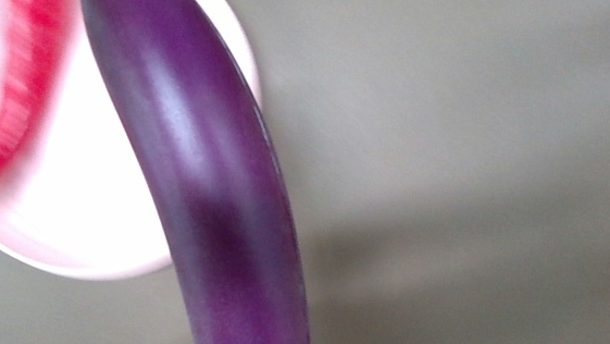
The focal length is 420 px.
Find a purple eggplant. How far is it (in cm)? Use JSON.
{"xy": [181, 95], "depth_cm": 9.9}
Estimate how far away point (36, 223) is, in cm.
26.3
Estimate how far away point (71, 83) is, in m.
0.258
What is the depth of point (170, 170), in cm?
10.4
